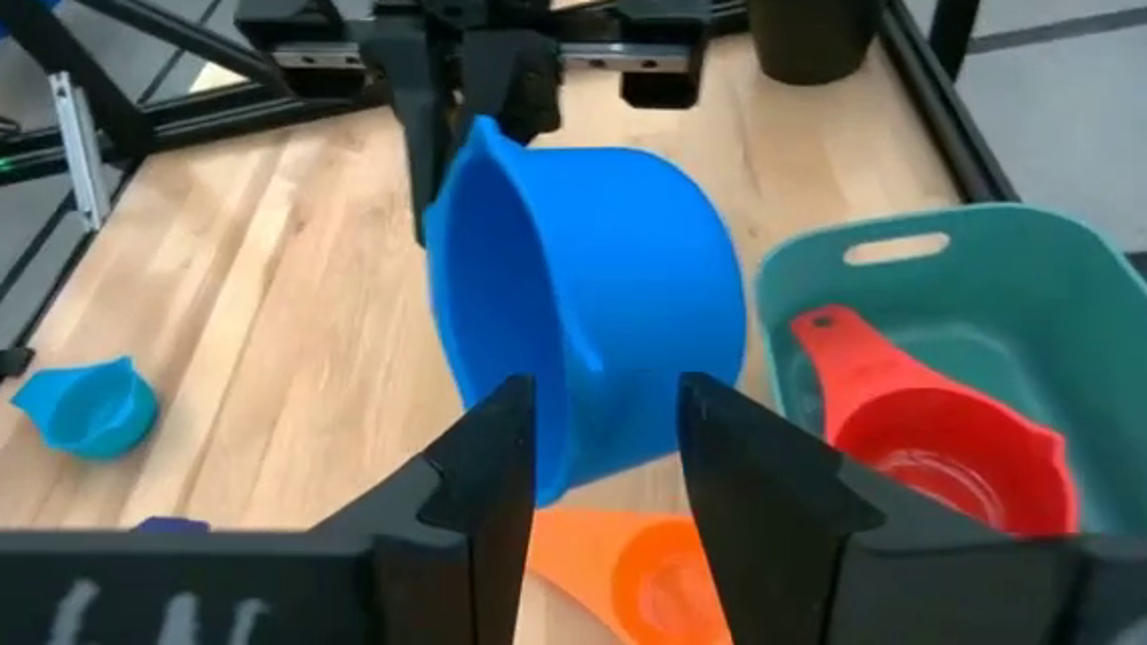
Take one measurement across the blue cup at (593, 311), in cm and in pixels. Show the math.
Physical span: about 7.0 cm
Edge pixels: (523, 146), (655, 457)
Span in pixels = sqrt((655 - 523)^2 + (457 - 146)^2) = 338 px
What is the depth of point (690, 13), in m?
0.22
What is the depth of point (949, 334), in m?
0.34
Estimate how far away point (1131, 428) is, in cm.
25.7
